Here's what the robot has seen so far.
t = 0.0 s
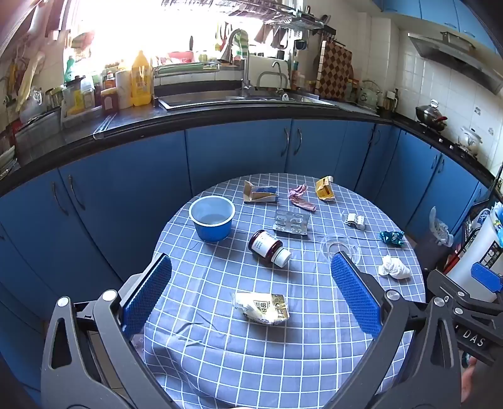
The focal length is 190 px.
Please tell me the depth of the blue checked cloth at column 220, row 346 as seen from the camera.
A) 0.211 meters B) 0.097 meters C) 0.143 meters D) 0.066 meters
A) 0.211 meters
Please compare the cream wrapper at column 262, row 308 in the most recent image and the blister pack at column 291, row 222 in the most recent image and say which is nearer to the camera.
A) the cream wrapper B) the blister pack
A) the cream wrapper
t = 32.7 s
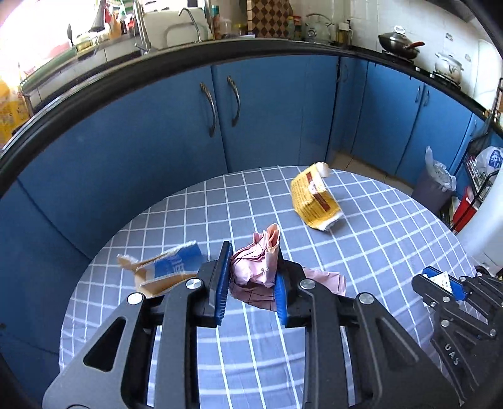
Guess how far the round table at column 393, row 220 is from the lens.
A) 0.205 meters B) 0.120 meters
A) 0.205 meters
